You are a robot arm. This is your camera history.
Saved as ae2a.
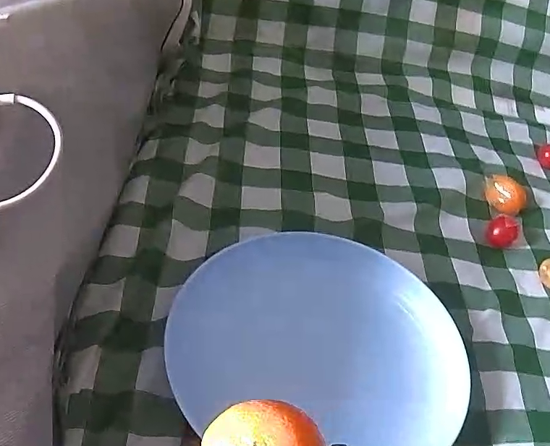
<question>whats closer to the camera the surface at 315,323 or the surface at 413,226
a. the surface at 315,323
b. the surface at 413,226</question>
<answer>a</answer>
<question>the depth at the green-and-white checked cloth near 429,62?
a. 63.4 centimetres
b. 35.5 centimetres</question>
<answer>a</answer>
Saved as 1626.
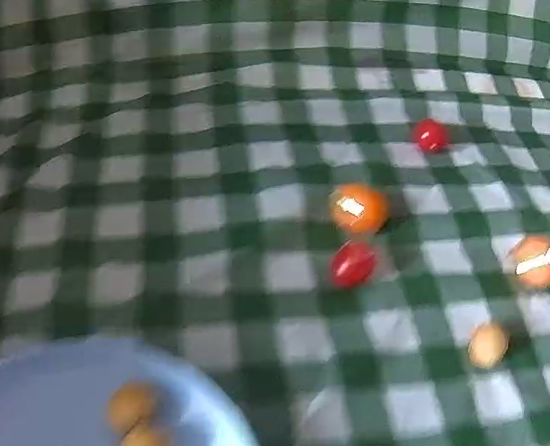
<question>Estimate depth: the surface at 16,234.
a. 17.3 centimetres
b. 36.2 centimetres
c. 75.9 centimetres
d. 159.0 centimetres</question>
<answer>b</answer>
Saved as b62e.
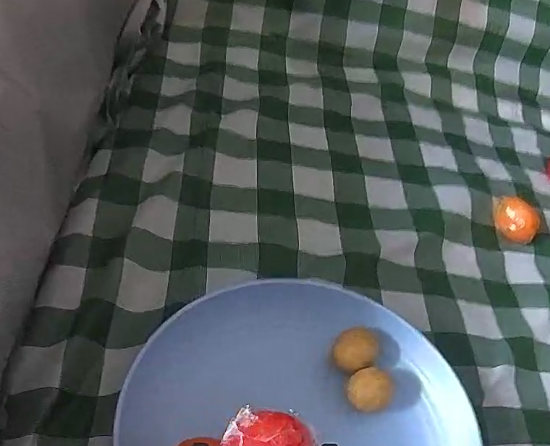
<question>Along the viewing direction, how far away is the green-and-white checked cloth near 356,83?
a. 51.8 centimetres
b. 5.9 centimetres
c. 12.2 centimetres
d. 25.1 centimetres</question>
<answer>a</answer>
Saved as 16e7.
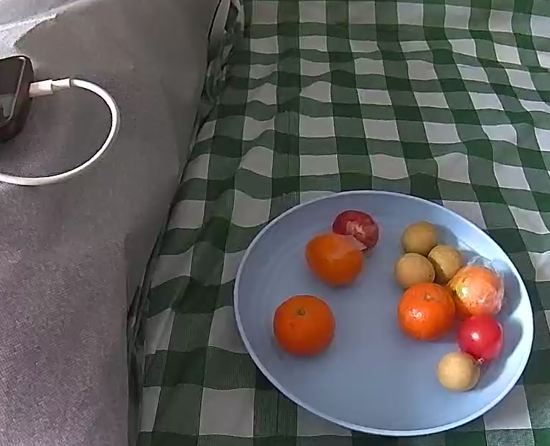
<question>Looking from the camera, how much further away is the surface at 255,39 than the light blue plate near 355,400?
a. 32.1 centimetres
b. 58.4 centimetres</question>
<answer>a</answer>
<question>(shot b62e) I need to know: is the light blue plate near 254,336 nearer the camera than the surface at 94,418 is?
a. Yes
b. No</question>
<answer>b</answer>
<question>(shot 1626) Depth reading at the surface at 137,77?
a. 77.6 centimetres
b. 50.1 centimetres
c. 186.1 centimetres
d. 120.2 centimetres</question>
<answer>b</answer>
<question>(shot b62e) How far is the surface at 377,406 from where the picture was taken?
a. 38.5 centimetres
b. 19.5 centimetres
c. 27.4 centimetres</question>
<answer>c</answer>
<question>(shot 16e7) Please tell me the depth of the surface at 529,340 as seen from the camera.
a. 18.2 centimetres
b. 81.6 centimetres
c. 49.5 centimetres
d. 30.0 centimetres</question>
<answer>d</answer>
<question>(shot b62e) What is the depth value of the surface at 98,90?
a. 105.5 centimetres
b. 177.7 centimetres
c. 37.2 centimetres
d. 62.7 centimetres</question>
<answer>c</answer>
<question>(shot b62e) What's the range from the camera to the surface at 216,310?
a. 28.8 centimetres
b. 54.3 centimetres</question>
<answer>a</answer>
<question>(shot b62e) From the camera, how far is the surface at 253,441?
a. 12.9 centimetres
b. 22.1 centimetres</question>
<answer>a</answer>
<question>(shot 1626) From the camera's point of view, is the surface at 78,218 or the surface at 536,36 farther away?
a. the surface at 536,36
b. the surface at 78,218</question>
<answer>a</answer>
